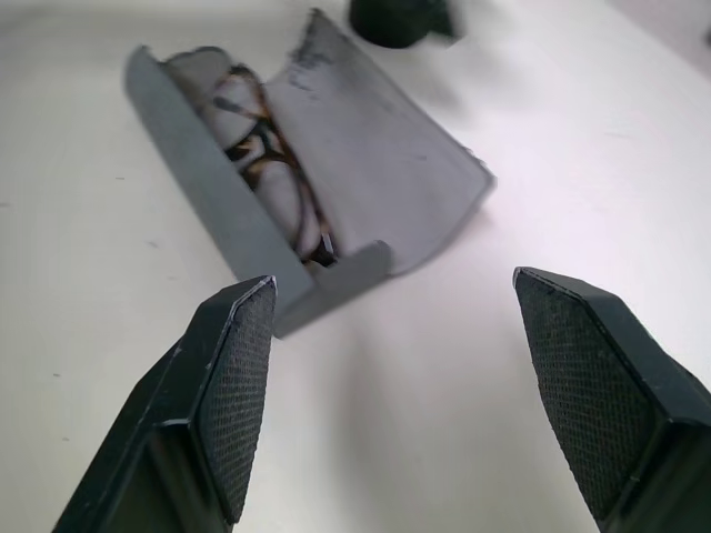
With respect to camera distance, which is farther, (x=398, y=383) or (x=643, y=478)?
(x=398, y=383)

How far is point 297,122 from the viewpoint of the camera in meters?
0.239

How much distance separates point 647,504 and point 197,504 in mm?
63

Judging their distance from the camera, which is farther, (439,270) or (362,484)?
(439,270)

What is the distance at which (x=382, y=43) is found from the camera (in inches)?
11.50

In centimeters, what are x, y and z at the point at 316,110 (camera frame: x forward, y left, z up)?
(24.5, 2.0, 8.7)

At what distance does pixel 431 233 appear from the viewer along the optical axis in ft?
0.665

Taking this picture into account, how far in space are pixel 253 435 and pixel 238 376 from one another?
1.5 centimetres

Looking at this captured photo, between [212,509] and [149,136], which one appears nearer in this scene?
[212,509]

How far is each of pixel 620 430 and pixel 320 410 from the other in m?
0.106

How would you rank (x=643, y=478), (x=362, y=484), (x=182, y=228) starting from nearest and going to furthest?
(x=643, y=478) < (x=362, y=484) < (x=182, y=228)

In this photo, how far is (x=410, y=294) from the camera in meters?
0.187

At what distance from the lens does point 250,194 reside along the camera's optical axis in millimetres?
176

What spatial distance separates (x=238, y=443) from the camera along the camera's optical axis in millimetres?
71

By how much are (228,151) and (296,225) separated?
0.055 m

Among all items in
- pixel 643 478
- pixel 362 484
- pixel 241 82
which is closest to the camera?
pixel 643 478

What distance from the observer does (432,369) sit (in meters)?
0.167

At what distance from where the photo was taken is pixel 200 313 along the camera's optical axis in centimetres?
7.4

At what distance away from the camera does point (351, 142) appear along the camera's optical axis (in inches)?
9.25

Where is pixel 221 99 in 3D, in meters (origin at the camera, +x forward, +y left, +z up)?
(0.230, 0.069, 0.088)

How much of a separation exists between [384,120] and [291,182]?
6.5cm

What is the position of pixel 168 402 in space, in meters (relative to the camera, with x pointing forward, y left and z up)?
(0.059, 0.025, -0.019)

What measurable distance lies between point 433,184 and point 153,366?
6.79 inches
